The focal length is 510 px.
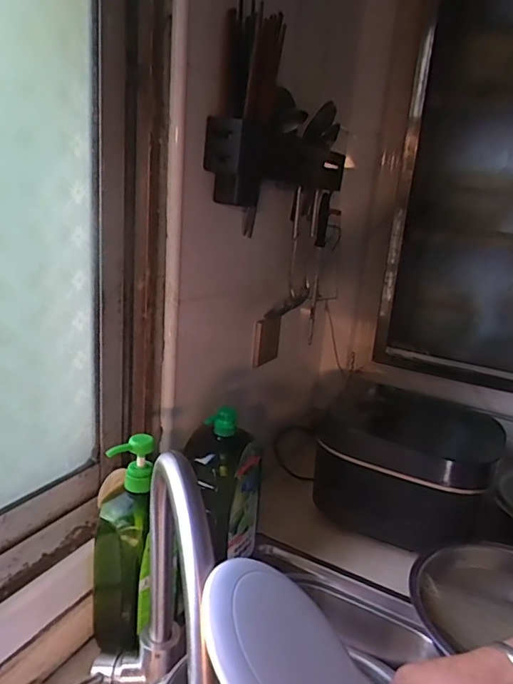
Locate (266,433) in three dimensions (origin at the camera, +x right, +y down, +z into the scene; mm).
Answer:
(19, 180, 1001)

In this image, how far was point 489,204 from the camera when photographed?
3.158ft

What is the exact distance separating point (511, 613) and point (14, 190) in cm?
81.6

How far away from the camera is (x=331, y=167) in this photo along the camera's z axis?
0.928 meters

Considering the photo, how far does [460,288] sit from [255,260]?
445mm

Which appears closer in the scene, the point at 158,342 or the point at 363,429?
the point at 158,342

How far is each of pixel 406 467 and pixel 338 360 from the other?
453 mm

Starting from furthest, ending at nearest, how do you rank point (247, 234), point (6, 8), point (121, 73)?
point (247, 234) > point (121, 73) > point (6, 8)

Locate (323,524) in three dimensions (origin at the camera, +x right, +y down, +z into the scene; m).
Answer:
(0.118, 0.319, 0.890)

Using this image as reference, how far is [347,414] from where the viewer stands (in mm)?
838

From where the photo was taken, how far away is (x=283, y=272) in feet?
3.010

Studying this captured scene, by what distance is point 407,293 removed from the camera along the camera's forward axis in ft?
3.527

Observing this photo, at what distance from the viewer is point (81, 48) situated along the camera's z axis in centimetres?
53.8

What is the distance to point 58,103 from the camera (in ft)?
1.768

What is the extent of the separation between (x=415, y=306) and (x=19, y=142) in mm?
808

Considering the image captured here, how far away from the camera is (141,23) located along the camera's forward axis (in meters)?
0.603

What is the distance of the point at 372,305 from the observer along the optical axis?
43.29 inches

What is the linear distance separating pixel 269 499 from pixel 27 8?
30.65 inches

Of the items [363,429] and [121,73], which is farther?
[363,429]

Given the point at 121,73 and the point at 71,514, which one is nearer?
the point at 121,73

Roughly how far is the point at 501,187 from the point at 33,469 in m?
0.909

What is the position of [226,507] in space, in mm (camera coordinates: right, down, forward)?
(-43, 235, 722)

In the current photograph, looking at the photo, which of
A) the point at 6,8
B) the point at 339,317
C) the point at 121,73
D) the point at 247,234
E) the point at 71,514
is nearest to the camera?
the point at 6,8
